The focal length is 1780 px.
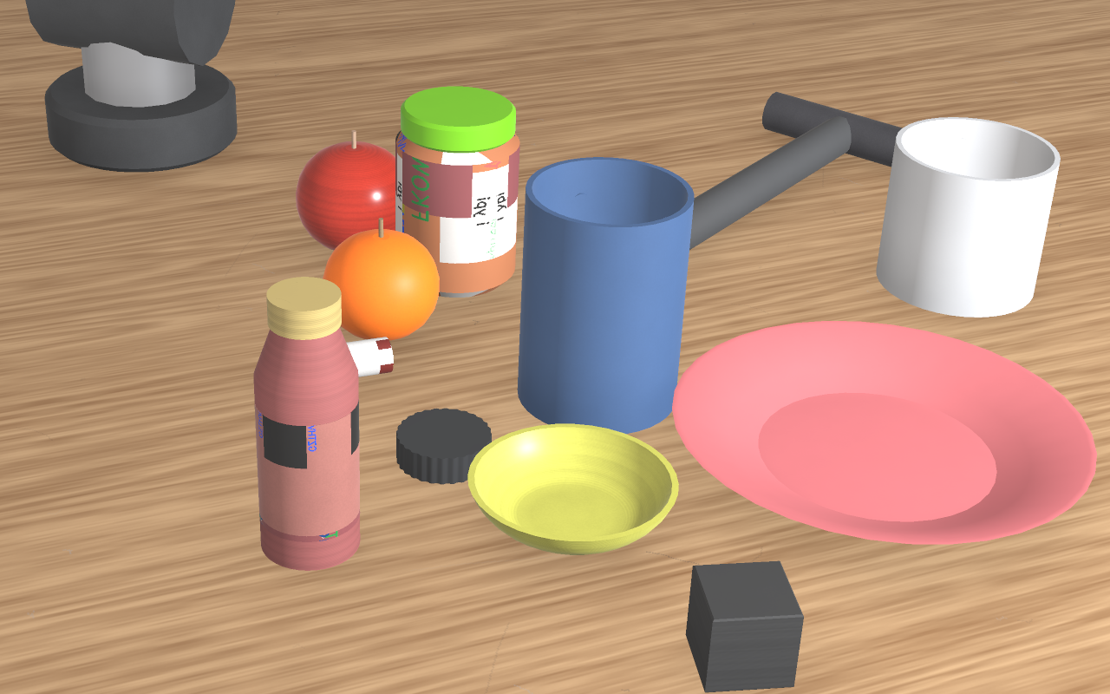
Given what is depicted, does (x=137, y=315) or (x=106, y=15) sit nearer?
(x=137, y=315)

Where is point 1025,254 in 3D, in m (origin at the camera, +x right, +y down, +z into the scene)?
(0.260, -0.051, 0.983)

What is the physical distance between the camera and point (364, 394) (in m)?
0.891

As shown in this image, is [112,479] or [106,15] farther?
[106,15]

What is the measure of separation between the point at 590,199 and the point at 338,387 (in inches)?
8.44

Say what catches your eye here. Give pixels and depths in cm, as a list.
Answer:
- bottle (307, 429): 72.7 cm
- cap (440, 444): 82.7 cm

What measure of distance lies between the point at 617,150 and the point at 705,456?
1.322 feet

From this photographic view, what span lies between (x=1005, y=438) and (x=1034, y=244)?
0.162 m

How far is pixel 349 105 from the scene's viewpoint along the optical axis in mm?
1224

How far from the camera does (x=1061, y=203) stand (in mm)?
1133

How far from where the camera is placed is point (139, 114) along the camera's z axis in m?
1.103

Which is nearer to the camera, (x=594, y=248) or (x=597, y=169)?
(x=594, y=248)

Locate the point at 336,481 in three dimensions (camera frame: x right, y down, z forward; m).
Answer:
(-0.091, 0.056, 0.745)

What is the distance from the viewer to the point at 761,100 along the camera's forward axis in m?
1.267

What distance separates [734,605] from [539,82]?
656 millimetres

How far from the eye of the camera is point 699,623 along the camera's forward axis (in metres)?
0.709

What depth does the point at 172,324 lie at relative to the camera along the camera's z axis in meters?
0.944

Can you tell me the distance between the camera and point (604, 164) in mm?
880
